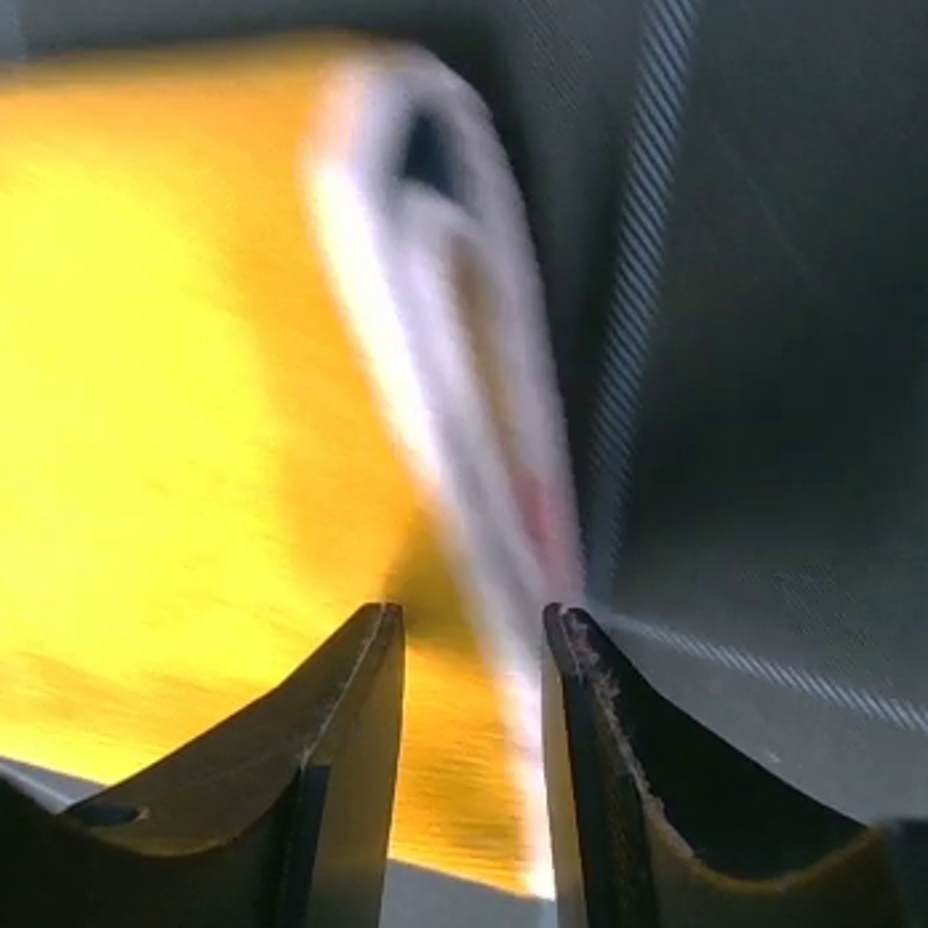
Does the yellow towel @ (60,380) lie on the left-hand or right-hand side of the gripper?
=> Confirmed: left.
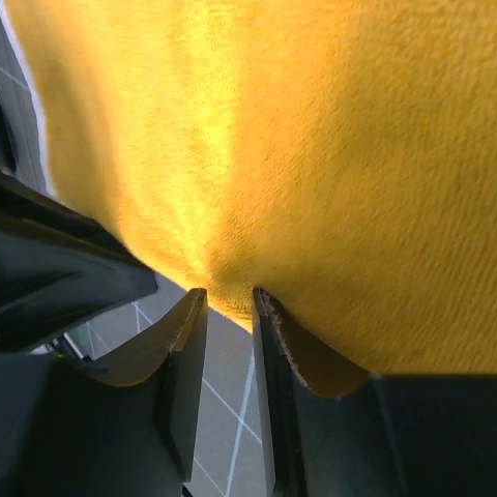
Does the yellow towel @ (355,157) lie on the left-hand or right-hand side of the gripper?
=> Confirmed: right.
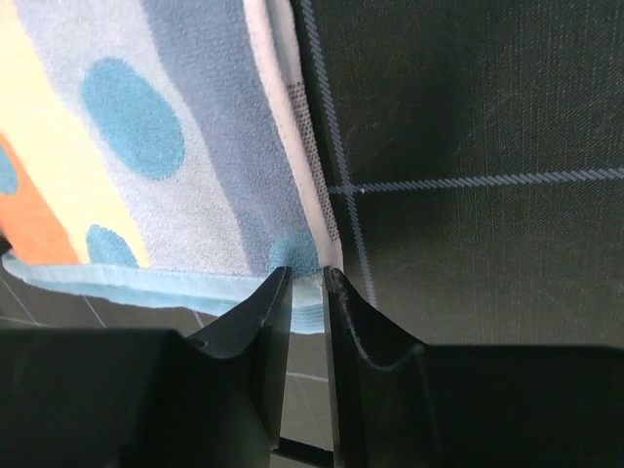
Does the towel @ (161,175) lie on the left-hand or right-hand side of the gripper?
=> Confirmed: left.
